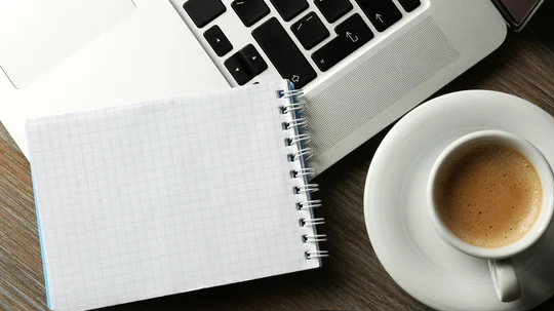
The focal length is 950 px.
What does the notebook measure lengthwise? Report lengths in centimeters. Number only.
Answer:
14.9
